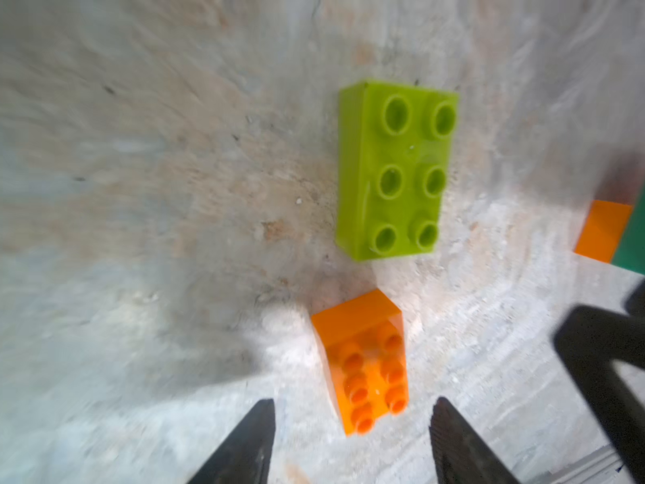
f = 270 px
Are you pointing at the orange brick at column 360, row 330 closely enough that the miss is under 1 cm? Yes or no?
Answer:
No.
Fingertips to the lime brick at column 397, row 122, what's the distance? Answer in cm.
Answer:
8.8
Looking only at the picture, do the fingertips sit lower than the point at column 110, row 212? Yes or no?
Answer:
Yes.
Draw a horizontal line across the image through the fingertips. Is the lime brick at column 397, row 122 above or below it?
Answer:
Above.
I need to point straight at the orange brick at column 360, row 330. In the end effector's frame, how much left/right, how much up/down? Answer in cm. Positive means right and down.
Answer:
(0.2, -2.4)
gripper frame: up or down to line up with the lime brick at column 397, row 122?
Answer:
up
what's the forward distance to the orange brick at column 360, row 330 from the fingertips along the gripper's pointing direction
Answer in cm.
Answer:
1.0
